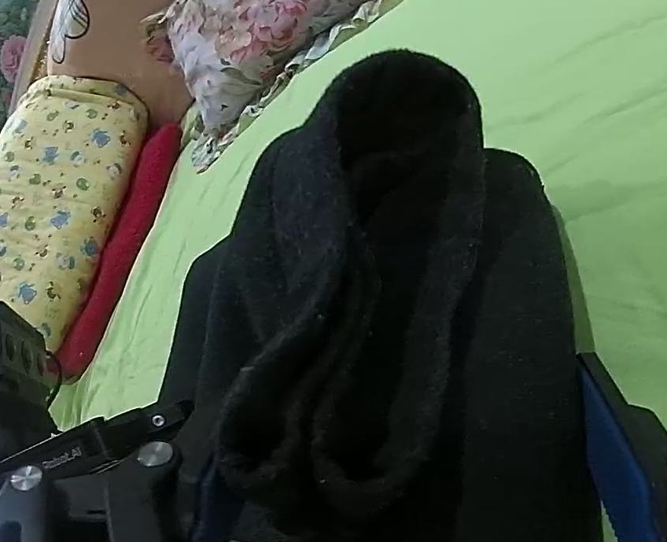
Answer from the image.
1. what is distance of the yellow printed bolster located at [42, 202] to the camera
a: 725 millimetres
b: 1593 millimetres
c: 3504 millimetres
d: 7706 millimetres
a
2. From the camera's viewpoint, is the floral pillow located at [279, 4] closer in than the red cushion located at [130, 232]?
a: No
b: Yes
b
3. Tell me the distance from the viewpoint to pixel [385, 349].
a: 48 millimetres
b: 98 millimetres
b
